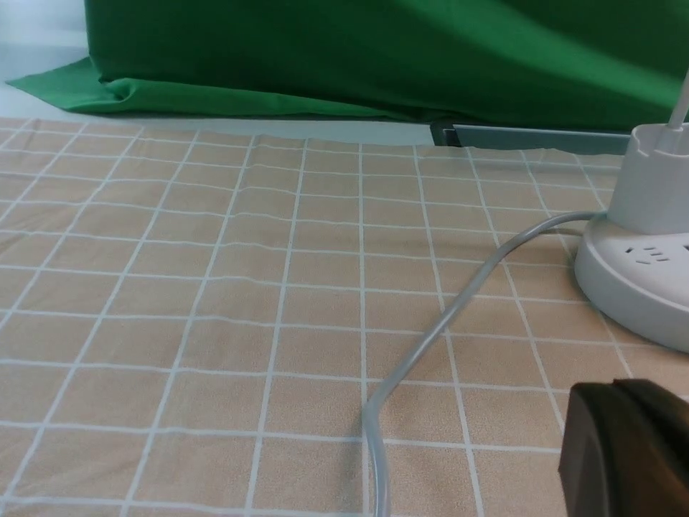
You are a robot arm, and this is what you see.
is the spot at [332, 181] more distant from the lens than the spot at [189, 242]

Yes

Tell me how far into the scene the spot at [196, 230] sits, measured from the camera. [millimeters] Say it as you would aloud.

Four hundred seventy-six millimetres

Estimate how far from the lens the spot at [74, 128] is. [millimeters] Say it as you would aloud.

Six hundred twenty-one millimetres

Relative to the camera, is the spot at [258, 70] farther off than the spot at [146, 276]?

Yes

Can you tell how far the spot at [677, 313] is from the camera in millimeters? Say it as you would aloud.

Three hundred seventy-three millimetres

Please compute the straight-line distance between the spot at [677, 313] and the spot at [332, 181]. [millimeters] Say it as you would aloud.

Two hundred ninety-three millimetres

